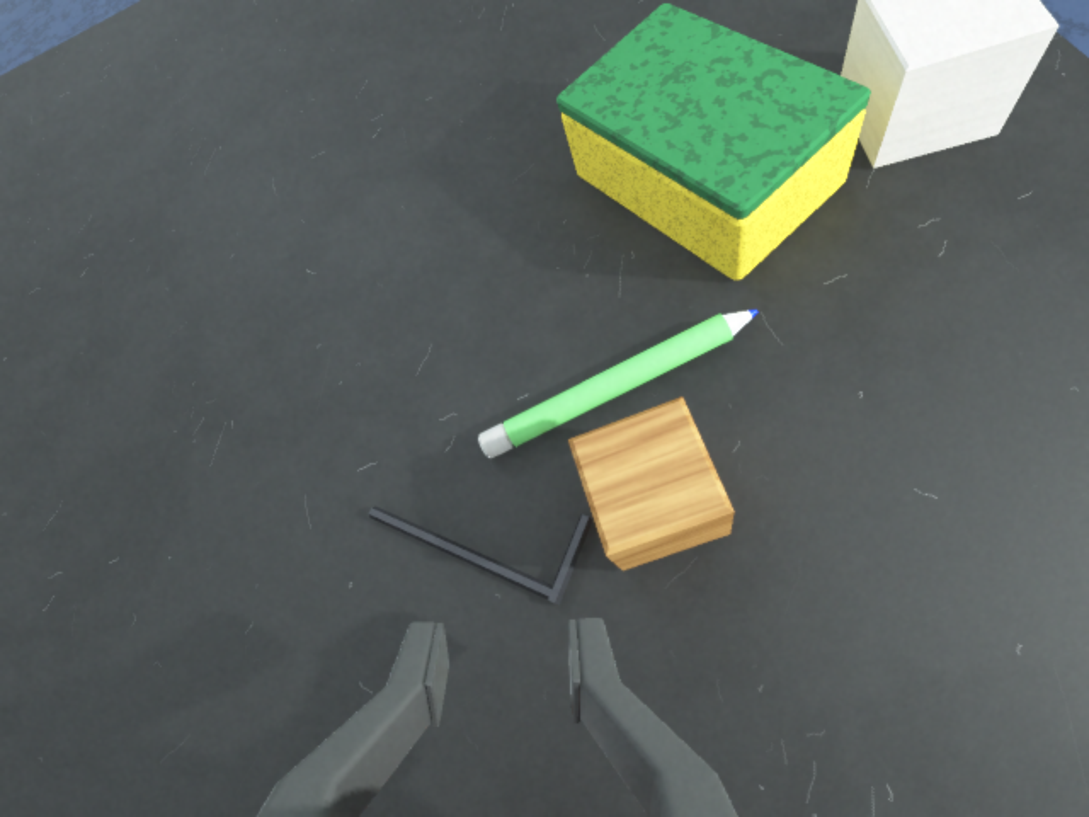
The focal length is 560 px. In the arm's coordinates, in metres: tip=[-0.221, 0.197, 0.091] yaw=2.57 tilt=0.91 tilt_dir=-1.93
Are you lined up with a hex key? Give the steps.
Hex key: at (492, 564)
Spot straight below the gripper: (544, 642)
Offset right in the picture ≈ -0.016 m
Offset up in the picture ≈ 0.023 m
Picture right, in the arm's axes = (cos(yaw), sin(yaw)) = (cos(2.57), sin(2.57)) = (-0.841, 0.541)
Picture up, in the arm's axes = (-sin(yaw), cos(yaw)) = (-0.541, -0.841)
Move = offset right × picture right + offset up × picture up = -0.016 × (-0.841, 0.541) + 0.023 × (-0.541, -0.841) = (0.001, -0.028) m
Target = tip + move = (-0.221, 0.197) + (0.001, -0.028) = (-0.220, 0.169) m
Length of the move = √(0.001² + (-0.028)²) = 0.028 m
Lined up (within 0.02 m)? 0.028 ≥ 0.02, so no
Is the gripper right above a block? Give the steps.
Block: at (650, 485)
Spot straight below the gripper: (544, 642)
Offset right in the picture ≈ 0.039 m
Offset up in the picture ≈ 0.036 m
Picture right, in the arm's axes = (cos(yaw), sin(yaw)) = (cos(2.57), sin(2.57)) = (-0.841, 0.541)
Picture up, in the arm's axes = (-sin(yaw), cos(yaw)) = (-0.541, -0.841)
Move = offset right × picture right + offset up × picture up = 0.039 × (-0.841, 0.541) + 0.036 × (-0.541, -0.841) = (-0.052, -0.009) m
Target = tip + move = (-0.221, 0.197) + (-0.052, -0.009) = (-0.273, 0.188) m
Length of the move = √((-0.052)² + (-0.009)²) = 0.053 m
Lined up (within 0.02 m)? 0.053 ≥ 0.02, so no
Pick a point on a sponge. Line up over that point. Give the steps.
Sponge: at (712, 135)
Spot straight below the gripper: (544, 642)
Offset right in the picture ≈ 0.069 m
Offset up in the picture ≈ 0.146 m
Picture right, in the arm's axes = (cos(yaw), sin(yaw)) = (cos(2.57), sin(2.57)) = (-0.841, 0.541)
Picture up, in the arm's axes = (-sin(yaw), cos(yaw)) = (-0.541, -0.841)
Move = offset right × picture right + offset up × picture up = 0.069 × (-0.841, 0.541) + 0.146 × (-0.541, -0.841) = (-0.137, -0.085) m
Target = tip + move = (-0.221, 0.197) + (-0.137, -0.085) = (-0.358, 0.112) m
Length of the move = √((-0.137)² + (-0.085)²) = 0.161 m
Lined up already (within 0.02 m)? 0.161 ≥ 0.02, so no
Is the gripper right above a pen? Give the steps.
Pen: at (613, 382)
Spot straight below the gripper: (544, 642)
Offset right in the picture ≈ 0.028 m
Offset up in the picture ≈ 0.079 m
Picture right, in the arm's axes = (cos(yaw), sin(yaw)) = (cos(2.57), sin(2.57)) = (-0.841, 0.541)
Picture up, in the arm's axes = (-sin(yaw), cos(yaw)) = (-0.541, -0.841)
Move = offset right × picture right + offset up × picture up = 0.028 × (-0.841, 0.541) + 0.079 × (-0.541, -0.841) = (-0.066, -0.051) m
Target = tip + move = (-0.221, 0.197) + (-0.066, -0.051) = (-0.287, 0.146) m
Length of the move = √((-0.066)² + (-0.051)²) = 0.083 m
Lined up (within 0.02 m)? 0.083 ≥ 0.02, so no
